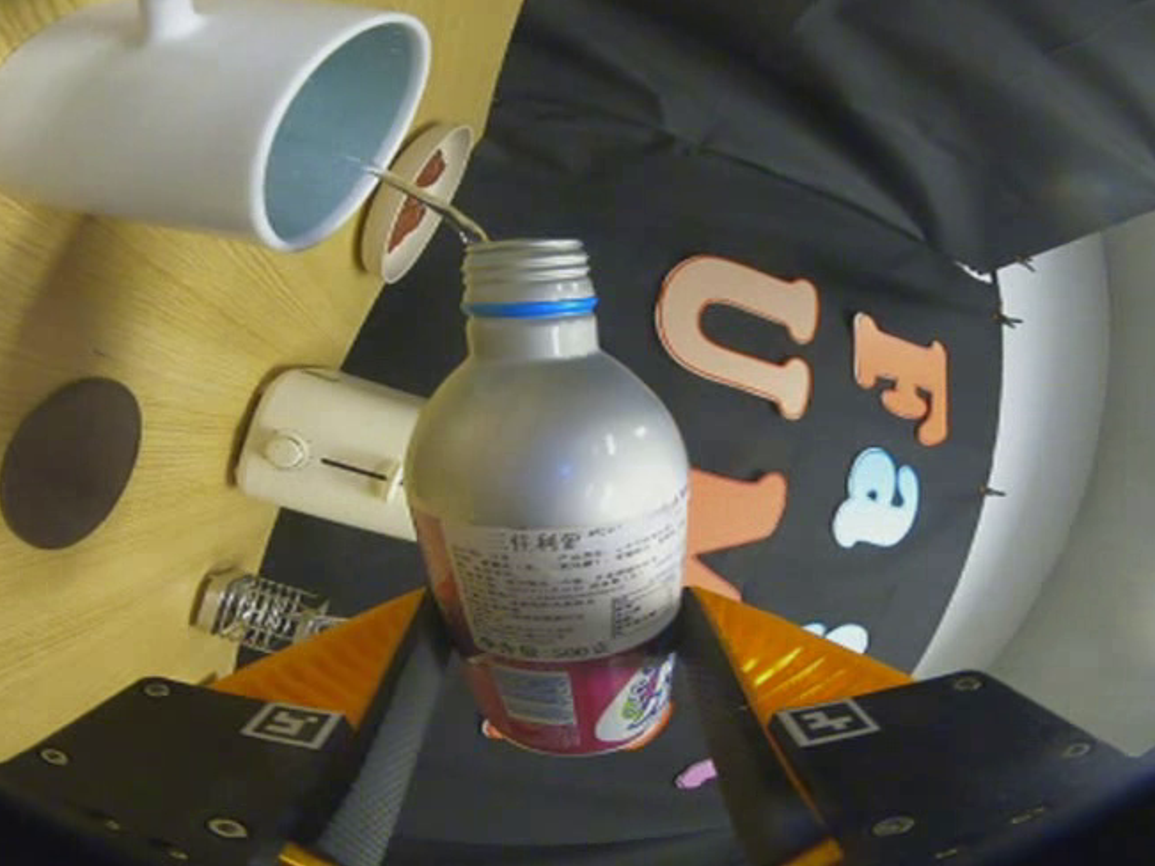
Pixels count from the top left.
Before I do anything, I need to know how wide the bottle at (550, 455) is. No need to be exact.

Approx. 6 cm.

